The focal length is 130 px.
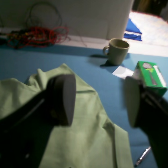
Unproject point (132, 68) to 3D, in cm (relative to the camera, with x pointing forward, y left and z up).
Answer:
(50.3, -19.9, 6.2)

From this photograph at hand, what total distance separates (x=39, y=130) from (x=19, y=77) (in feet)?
1.22

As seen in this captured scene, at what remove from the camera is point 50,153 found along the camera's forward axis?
0.897 feet

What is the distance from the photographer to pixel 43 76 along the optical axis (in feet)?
1.30

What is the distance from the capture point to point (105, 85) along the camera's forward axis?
1.384ft

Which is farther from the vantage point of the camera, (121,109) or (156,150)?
(121,109)

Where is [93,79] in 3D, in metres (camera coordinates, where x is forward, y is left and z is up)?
(0.434, -0.032, 0.016)

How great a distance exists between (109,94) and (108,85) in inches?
1.46

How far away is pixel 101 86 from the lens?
417 mm

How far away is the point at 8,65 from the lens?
0.43 metres

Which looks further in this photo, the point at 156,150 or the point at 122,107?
the point at 122,107

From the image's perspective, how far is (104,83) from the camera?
16.91 inches

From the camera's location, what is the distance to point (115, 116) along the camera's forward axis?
35.0 cm

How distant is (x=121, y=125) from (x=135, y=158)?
0.08 meters

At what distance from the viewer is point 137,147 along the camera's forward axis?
299mm

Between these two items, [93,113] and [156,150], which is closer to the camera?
[156,150]

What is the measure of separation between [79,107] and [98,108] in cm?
5.6
